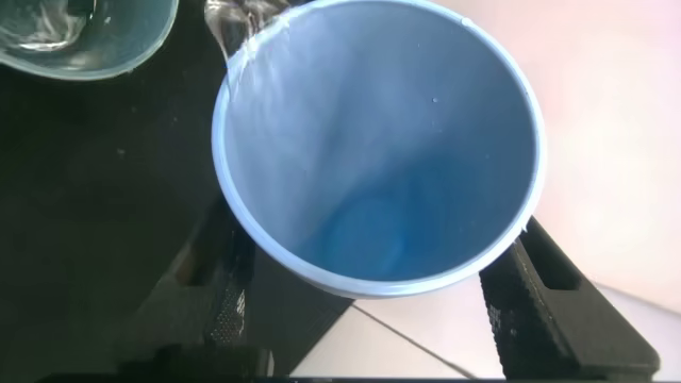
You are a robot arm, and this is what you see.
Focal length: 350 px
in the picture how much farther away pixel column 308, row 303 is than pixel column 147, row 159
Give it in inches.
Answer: 7.3 inches
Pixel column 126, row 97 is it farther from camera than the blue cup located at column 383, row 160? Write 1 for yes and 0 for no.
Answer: 1
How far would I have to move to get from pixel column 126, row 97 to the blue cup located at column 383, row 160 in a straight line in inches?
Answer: 6.8 inches
